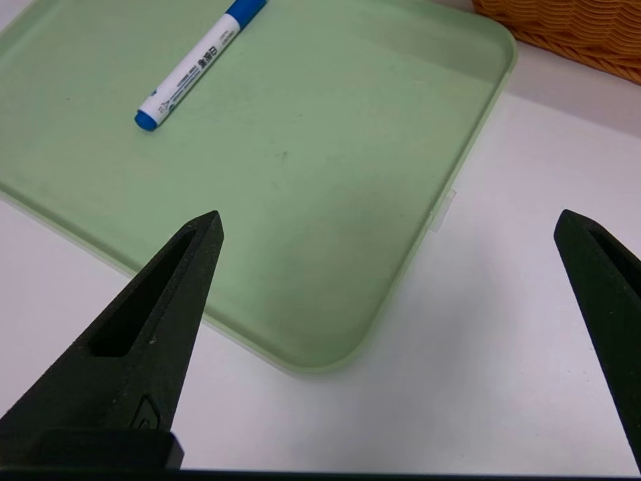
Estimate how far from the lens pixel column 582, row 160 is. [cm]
25.5 cm
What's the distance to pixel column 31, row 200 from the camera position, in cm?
31.0 cm
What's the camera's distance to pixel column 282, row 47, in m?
0.328 m
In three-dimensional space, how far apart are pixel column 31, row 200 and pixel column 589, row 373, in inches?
14.3 in
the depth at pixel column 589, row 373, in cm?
20.9 cm
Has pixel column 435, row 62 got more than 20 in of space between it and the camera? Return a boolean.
False
